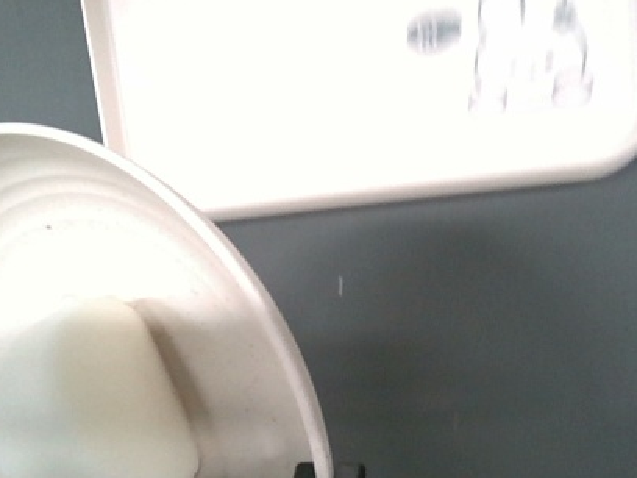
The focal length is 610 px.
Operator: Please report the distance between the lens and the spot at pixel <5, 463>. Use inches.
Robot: Maybe 6.9 in.
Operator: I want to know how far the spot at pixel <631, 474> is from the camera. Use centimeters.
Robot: 29.7 cm, roughly.
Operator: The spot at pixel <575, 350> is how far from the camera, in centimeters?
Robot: The camera is 30.3 cm from the spot at pixel <575, 350>.
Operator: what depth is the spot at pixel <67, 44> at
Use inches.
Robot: The spot at pixel <67, 44> sits about 15.4 in away.
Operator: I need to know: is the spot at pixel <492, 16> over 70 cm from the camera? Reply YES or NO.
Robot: NO
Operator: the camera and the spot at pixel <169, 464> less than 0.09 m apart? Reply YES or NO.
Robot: NO
